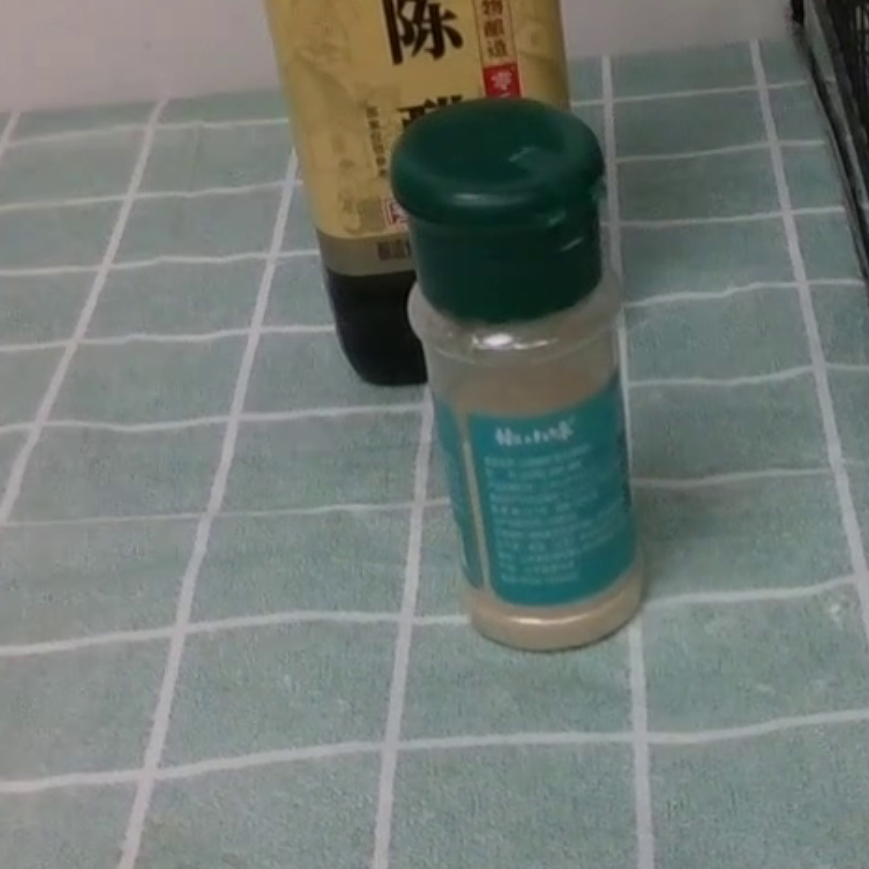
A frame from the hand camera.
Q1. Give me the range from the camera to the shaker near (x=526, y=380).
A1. 11.7 in.

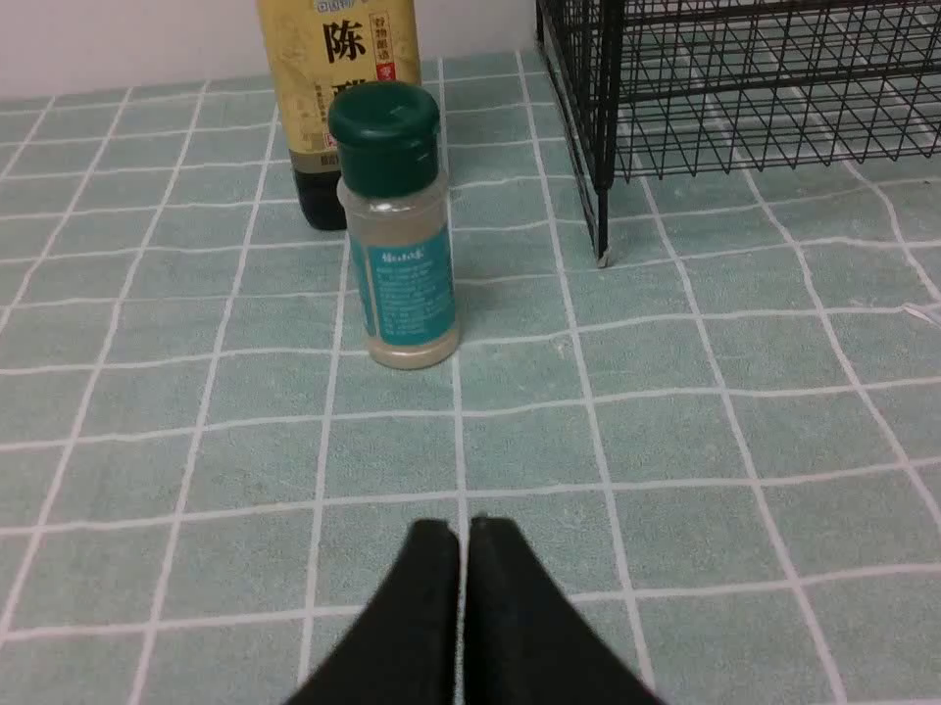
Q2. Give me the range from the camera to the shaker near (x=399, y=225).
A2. 11.8 in.

